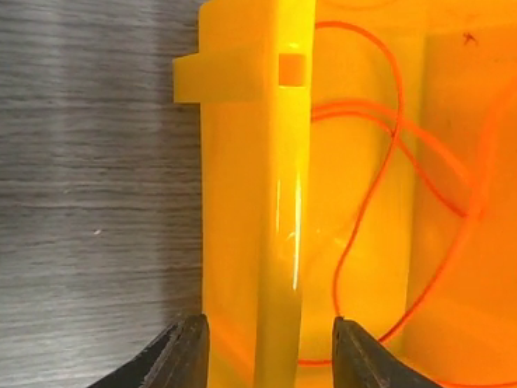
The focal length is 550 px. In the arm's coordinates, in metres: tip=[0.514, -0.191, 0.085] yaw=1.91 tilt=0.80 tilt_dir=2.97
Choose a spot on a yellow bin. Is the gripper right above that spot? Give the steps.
Yellow bin: pixel (470, 16)
Going straight down, the gripper lands at: (267, 325)
Error right in the image ≈ 0.078 m
Error up in the image ≈ 0.089 m
Image right, in the arm's axes = (cos(yaw), sin(yaw)) = (cos(1.91), sin(1.91)) = (-0.333, 0.943)
Image up, in the arm's axes = (-sin(yaw), cos(yaw)) = (-0.943, -0.333)
Move = error right * image right + error up * image up = 0.078 * (-0.333, 0.943) + 0.089 * (-0.943, -0.333) = (-0.110, 0.044) m
New position = tip + move = (0.514, -0.191) + (-0.110, 0.044) = (0.404, -0.147) m
Length of the move = sqrt((-0.110)^2 + 0.044^2) = 0.118 m
Lined up (within 0.02 m)? 0.118 >= 0.02, so no
